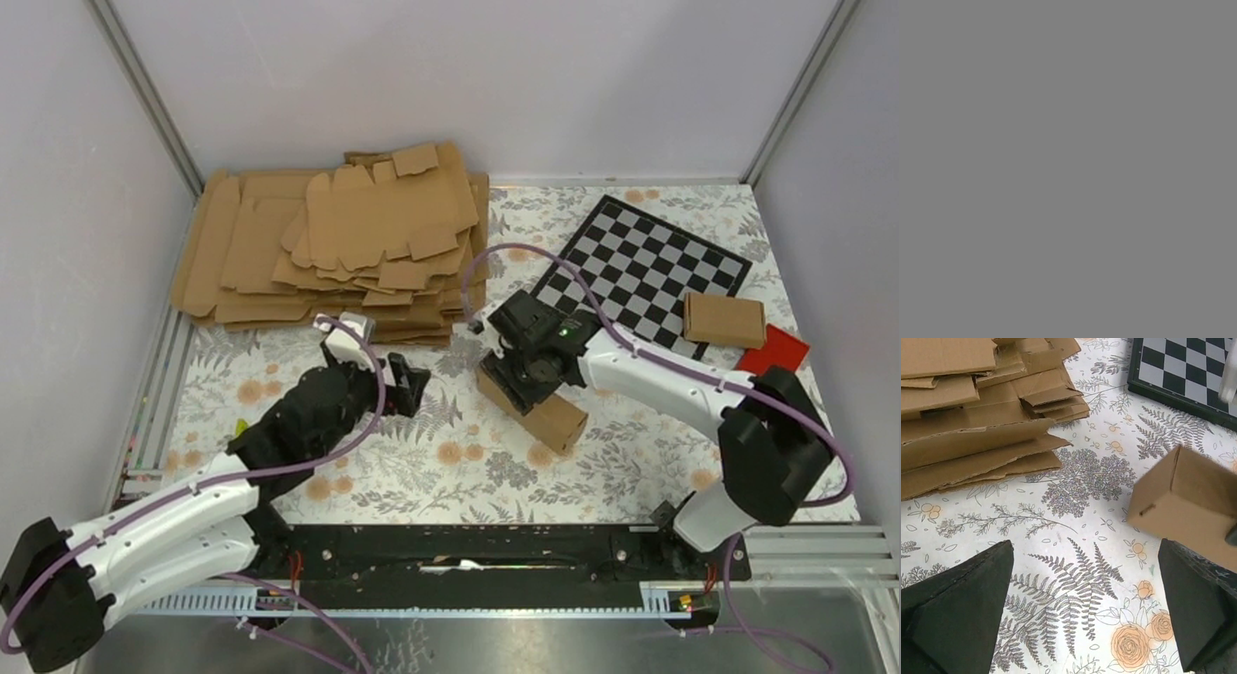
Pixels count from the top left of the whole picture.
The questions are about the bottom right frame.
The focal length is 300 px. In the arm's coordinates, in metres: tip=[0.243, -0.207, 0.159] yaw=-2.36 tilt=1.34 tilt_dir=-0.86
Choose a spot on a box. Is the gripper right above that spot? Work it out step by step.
Box: at (1191, 499)
Going straight down, the gripper lands at: (1038, 596)
Error right in the picture ≈ 0.103 m
Error up in the picture ≈ 0.065 m
Picture right, in the arm's axes = (cos(yaw), sin(yaw)) = (cos(-2.36), sin(-2.36)) = (-0.710, -0.704)
Picture up, in the arm's axes = (-sin(yaw), cos(yaw)) = (0.704, -0.710)
Move = error right × picture right + error up × picture up = 0.103 × (-0.710, -0.704) + 0.065 × (0.704, -0.710) = (-0.027, -0.119) m
New position = tip + move = (0.243, -0.207) + (-0.027, -0.119) = (0.216, -0.326) m
Distance to move = √((-0.027)² + (-0.119)²) = 0.122 m
Lined up (within 0.02 m)? 0.122 ≥ 0.02, so no
